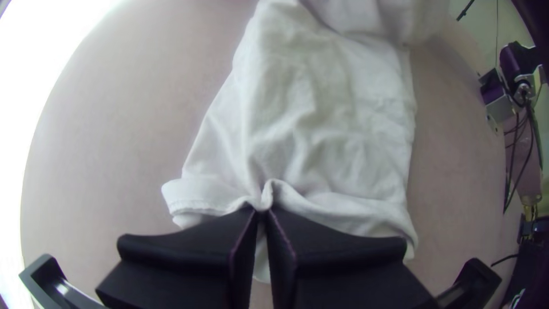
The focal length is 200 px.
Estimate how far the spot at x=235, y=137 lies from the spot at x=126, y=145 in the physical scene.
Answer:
About 0.097 m.
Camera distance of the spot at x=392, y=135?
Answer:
About 0.133 m.
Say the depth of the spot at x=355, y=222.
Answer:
About 0.104 m.
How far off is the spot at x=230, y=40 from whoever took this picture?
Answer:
About 0.153 m.
